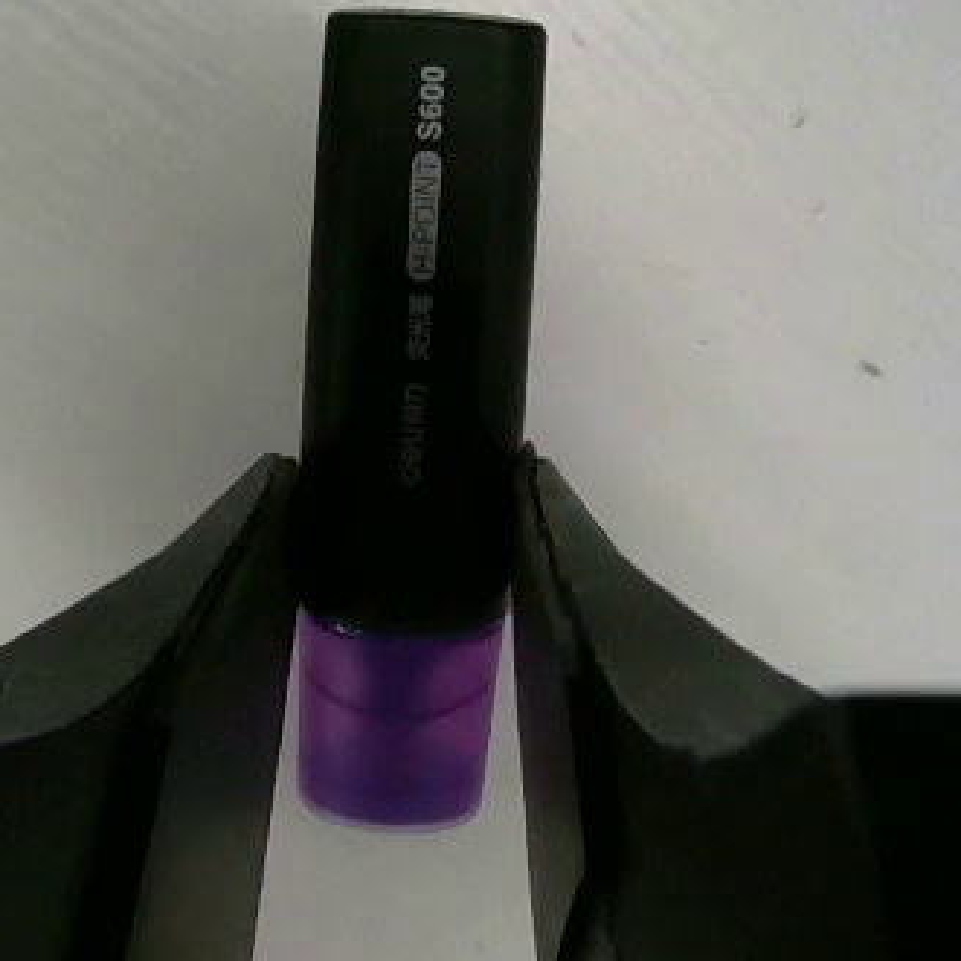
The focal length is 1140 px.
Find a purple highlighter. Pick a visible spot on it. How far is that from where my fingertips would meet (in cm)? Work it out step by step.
Where the fingertips would meet: at (408, 480), depth ~ 14.9 cm
Purple highlighter: at (428, 164), depth ~ 12.6 cm
Forward = object depth - fingertip depth = 12.6 - 14.9 = -2.3 cm
Right of the fingertips ~ 0.3 cm
Down from the fingertips ~ -3.8 cm
Total distance = sqrt(forward**2 + right**2 + down**2) = sqrt((-2.3)**2 + 0.3**2 + (-3.8)**2) = 4.5 cm
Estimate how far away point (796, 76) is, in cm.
20.0
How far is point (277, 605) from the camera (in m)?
0.11
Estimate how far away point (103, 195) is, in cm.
19.5
